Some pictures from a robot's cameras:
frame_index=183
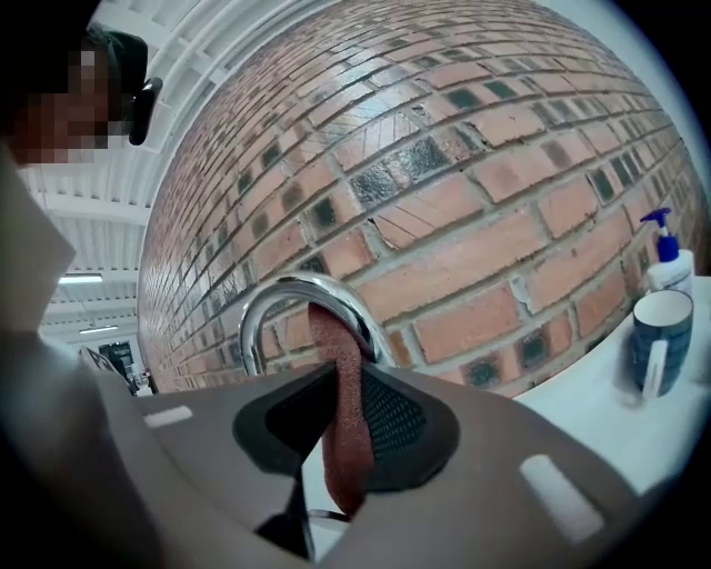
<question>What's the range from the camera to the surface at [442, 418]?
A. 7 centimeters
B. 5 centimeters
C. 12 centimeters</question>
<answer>B</answer>
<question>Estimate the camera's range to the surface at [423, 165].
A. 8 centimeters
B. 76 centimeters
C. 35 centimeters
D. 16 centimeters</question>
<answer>D</answer>
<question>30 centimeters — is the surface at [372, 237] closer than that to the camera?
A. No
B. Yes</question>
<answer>B</answer>
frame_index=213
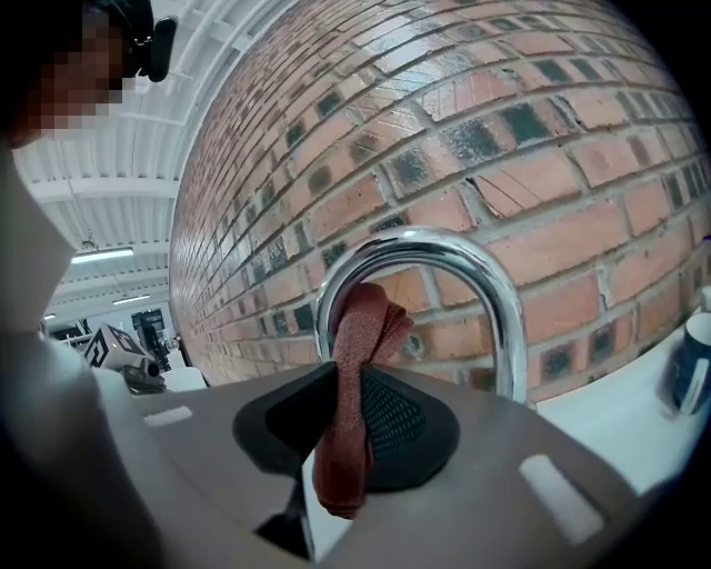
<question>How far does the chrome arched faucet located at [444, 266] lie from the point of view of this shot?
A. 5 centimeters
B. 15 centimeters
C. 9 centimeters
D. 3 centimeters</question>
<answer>C</answer>
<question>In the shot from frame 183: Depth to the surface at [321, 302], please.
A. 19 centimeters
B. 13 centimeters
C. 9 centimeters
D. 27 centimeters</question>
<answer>B</answer>
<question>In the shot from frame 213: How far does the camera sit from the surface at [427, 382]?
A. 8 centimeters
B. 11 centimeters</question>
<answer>A</answer>
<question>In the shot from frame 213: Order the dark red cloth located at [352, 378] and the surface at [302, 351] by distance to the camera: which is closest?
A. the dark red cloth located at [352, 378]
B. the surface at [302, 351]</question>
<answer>A</answer>
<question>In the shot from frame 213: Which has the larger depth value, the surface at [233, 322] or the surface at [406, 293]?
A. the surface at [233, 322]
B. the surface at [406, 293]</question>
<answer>A</answer>
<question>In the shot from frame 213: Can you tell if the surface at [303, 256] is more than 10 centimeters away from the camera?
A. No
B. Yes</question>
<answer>B</answer>
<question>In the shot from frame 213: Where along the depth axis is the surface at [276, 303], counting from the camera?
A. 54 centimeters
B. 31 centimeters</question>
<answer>B</answer>
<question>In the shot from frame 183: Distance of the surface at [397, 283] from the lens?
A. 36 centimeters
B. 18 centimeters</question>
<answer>B</answer>
